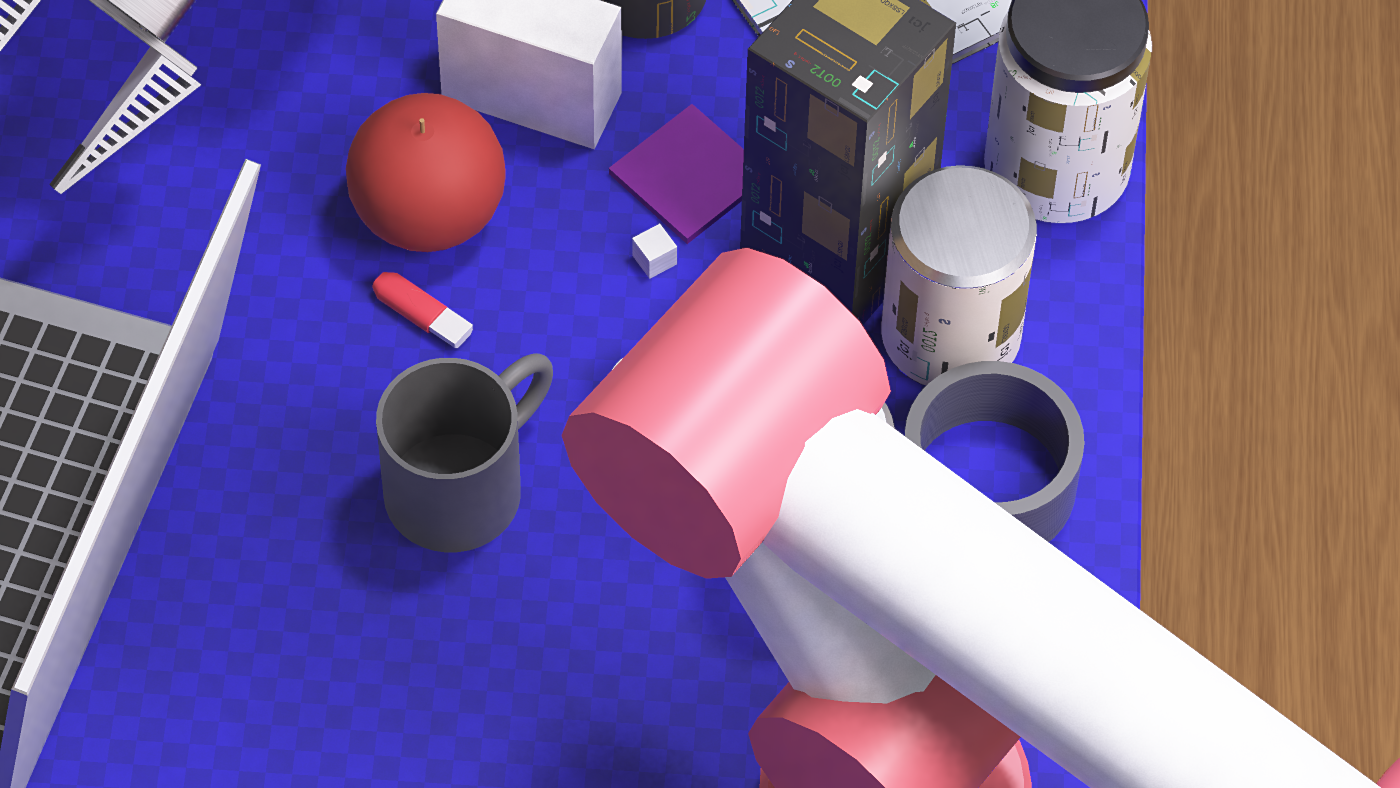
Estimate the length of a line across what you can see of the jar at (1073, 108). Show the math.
Real size ~ 7.8 cm
Edges: (991, 98), (1139, 116)
Size in the image = sqrt((1139 - 991)**2 + (116 - 98)**2) = 149 px
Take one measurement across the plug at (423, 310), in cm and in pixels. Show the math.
Real size ~ 5.9 cm
Edges: (377, 279), (465, 339)
Size in the image = sqrt((465 - 377)**2 + (339 - 279)**2) = 107 px
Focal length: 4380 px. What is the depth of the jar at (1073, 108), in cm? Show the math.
Distance = focal length * real size / size in the image = 4380 * 7.8 / 149 = 229.3 cm
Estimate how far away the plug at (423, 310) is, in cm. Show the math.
Distance = focal length * real size / size in the image = 4380 * 5.9 / 107 = 241.5 cm
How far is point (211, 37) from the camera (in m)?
2.409
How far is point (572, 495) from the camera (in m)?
2.264
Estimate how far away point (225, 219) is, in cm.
211.9
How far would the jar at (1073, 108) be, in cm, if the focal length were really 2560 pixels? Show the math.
Distance = focal length * real size / size in the image = 2560 * 7.8 / 149 = 134.0 cm
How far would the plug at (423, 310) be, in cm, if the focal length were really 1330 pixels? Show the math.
Distance = focal length * real size / size in the image = 1330 * 5.9 / 107 = 73.3 cm
